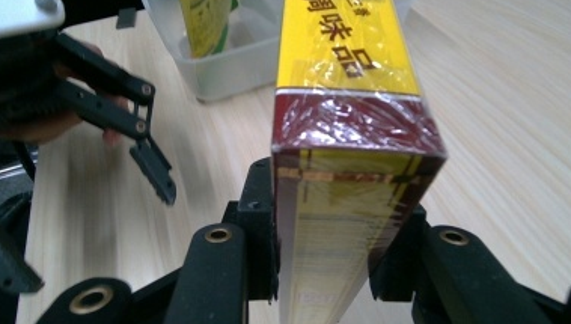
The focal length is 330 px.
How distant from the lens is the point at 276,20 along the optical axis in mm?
373

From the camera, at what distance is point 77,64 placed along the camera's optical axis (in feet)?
0.58

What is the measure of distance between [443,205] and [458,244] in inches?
6.68

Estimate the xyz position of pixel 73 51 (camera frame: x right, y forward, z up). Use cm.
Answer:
(-11.3, 17.2, 5.9)

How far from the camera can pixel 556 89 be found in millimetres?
286

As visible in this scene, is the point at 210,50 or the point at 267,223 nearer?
the point at 267,223

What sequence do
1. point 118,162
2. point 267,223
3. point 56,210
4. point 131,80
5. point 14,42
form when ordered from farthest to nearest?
point 118,162
point 56,210
point 131,80
point 14,42
point 267,223

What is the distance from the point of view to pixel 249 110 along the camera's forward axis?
289 millimetres

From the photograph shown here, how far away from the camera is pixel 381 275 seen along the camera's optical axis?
78 millimetres

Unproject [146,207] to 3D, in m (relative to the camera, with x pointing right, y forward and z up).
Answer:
(-0.099, 0.233, -0.032)

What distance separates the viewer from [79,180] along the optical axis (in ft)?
0.83

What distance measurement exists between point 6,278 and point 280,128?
168 millimetres

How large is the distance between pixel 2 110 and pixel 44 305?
116 mm

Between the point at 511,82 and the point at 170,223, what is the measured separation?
12.33 inches

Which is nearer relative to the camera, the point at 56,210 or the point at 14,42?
the point at 14,42

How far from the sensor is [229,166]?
9.90 inches

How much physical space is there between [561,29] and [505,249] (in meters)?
0.29

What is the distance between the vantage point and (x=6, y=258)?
14.6 cm

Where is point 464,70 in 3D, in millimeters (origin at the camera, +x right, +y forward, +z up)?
(170, 309, 87)

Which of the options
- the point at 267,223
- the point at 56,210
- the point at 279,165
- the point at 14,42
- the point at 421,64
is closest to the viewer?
the point at 279,165

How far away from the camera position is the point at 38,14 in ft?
0.43

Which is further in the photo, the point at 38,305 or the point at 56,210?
the point at 56,210

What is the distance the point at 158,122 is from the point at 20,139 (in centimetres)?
10.1
